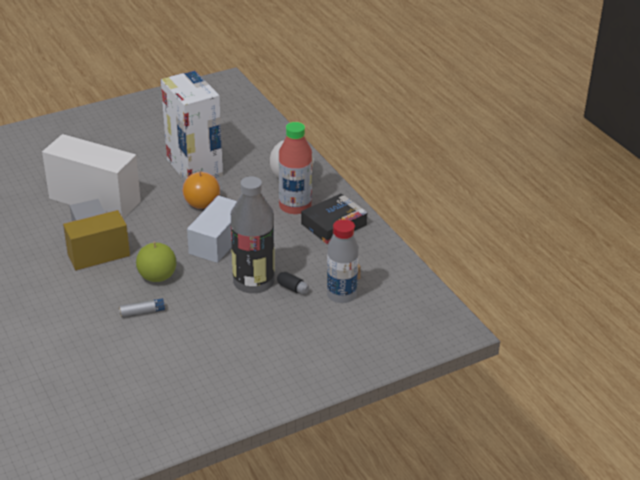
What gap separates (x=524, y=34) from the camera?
4089mm

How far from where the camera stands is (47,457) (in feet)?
5.08

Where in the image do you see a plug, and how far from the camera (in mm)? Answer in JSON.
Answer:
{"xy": [292, 283], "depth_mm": 1802}

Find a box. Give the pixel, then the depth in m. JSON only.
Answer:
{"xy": [212, 231], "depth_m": 1.850}

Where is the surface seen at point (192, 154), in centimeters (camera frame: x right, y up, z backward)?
(-21.2, 14.2, -199.8)

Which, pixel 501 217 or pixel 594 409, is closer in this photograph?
pixel 594 409

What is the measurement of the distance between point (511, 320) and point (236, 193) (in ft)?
3.69

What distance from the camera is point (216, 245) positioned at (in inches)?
72.75

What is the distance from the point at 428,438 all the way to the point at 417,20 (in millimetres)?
1957

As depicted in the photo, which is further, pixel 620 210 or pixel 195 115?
pixel 620 210

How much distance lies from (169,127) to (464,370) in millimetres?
1074

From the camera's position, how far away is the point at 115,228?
183.6 cm

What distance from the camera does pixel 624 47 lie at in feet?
11.16

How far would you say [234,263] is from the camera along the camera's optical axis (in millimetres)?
1796

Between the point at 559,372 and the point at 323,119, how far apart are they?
4.002 feet

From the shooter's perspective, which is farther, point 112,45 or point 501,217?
point 112,45

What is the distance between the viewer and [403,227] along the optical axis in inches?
126.58

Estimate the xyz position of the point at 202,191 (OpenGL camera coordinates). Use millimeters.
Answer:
(-190, 79, -1945)

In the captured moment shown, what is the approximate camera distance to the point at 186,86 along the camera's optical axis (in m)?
1.98
